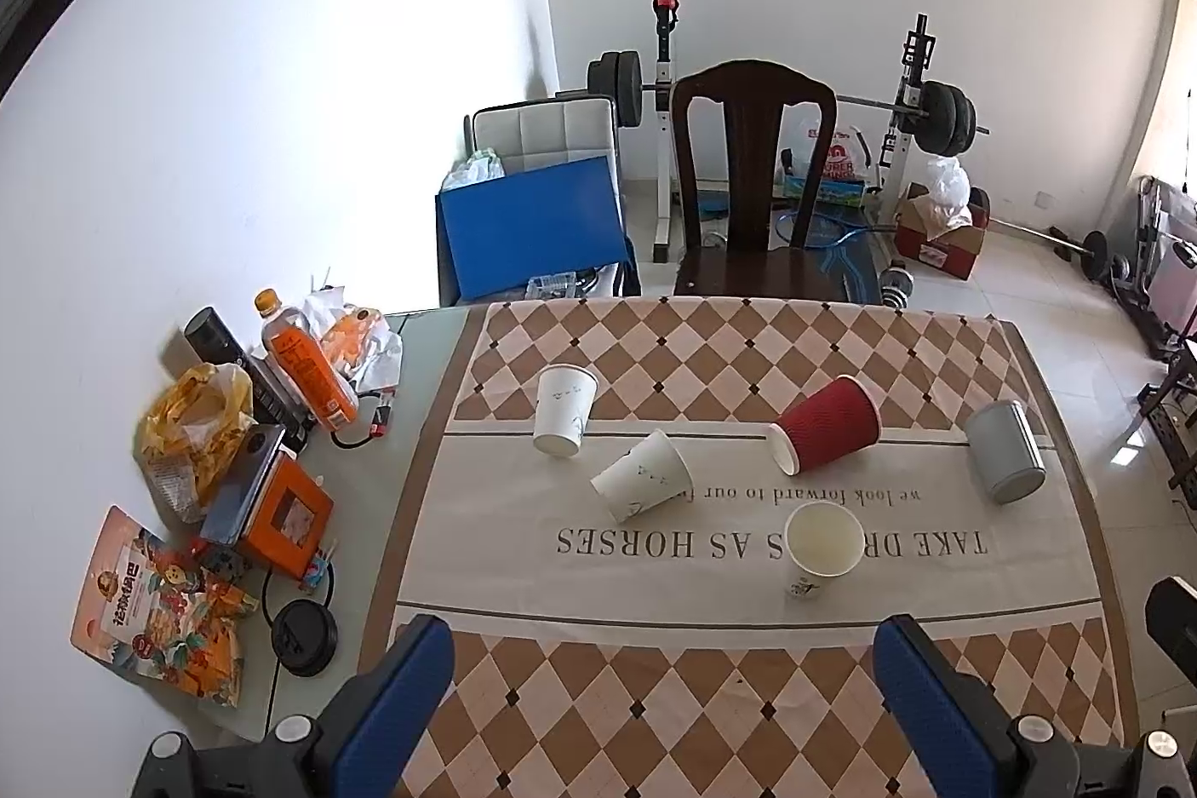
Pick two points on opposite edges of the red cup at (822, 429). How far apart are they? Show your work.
Physical size ≈ 7.3 cm
Edges: (807, 398), (837, 458)
Size in pixels = sqrt((837 - 807)^2 + (458 - 398)^2) = 67 px
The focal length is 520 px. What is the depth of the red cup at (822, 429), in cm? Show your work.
Depth = focal length * physical size / size in pixels = 520 * 7.3 / 67 = 56.7 cm
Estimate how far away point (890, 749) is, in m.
0.410
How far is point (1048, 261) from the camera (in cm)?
209.5
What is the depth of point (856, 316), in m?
0.731
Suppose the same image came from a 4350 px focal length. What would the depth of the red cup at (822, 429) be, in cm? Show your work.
Depth = focal length * physical size / size in pixels = 4350 * 7.3 / 67 = 474.0 cm
